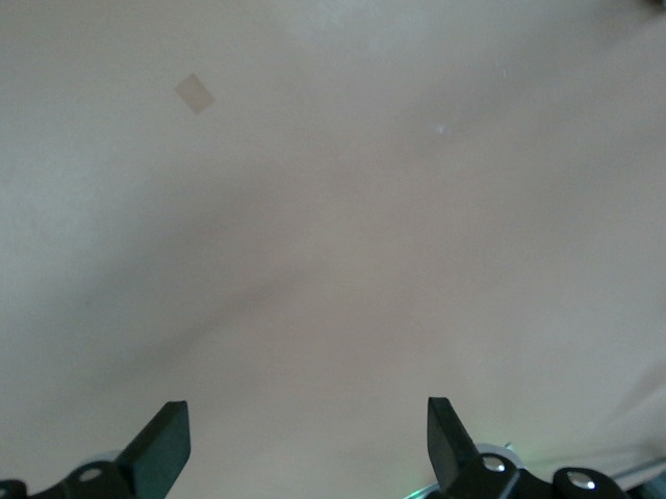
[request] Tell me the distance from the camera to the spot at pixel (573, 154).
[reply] 0.452 metres.
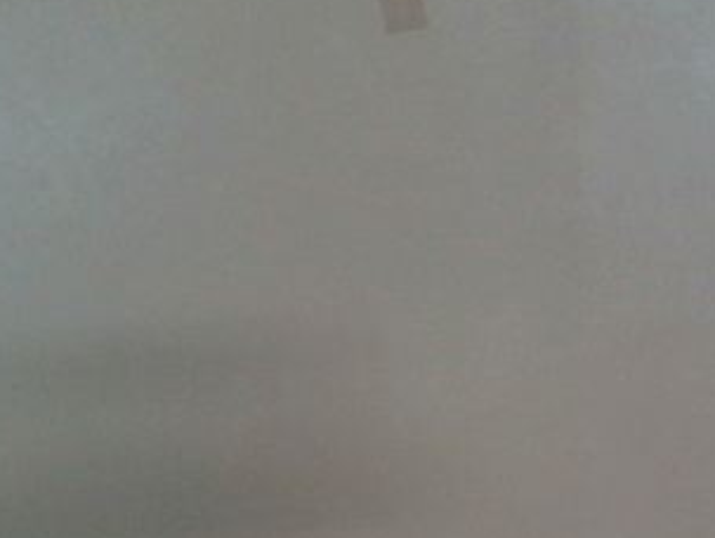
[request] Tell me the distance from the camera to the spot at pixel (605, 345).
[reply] 0.542 metres.
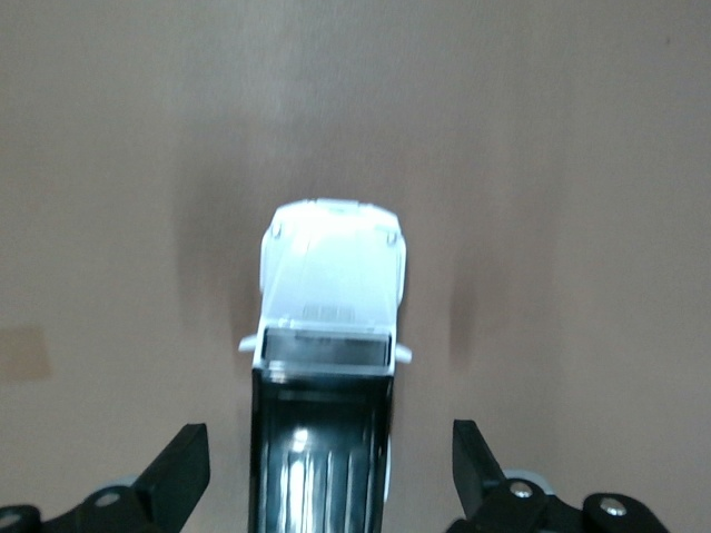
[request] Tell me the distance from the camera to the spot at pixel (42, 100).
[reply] 0.166 metres.
